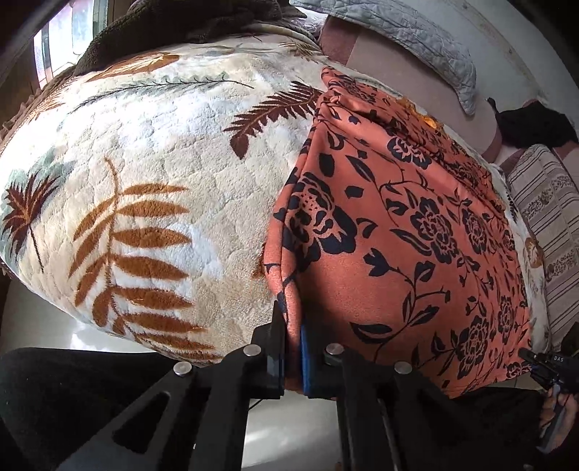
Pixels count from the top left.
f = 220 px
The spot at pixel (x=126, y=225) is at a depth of 11 centimetres.
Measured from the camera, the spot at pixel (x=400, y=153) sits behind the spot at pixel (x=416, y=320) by 7 centimetres.
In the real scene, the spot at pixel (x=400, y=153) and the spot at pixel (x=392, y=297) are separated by 17 centimetres, point to point.
